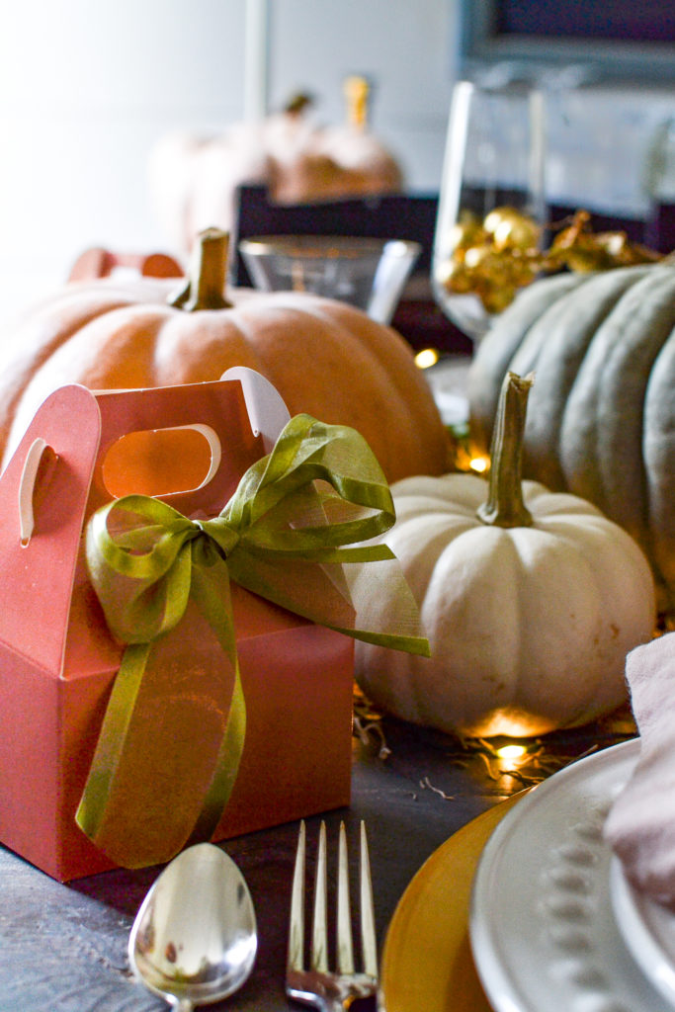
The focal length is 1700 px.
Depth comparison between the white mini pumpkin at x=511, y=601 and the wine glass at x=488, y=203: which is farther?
Farther: the wine glass
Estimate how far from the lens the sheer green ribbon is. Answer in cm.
Maybe 65.2 cm.
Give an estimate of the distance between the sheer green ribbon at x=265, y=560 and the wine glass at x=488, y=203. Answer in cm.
Around 52.7 cm.
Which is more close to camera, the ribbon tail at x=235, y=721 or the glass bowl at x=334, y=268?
Closer: the ribbon tail
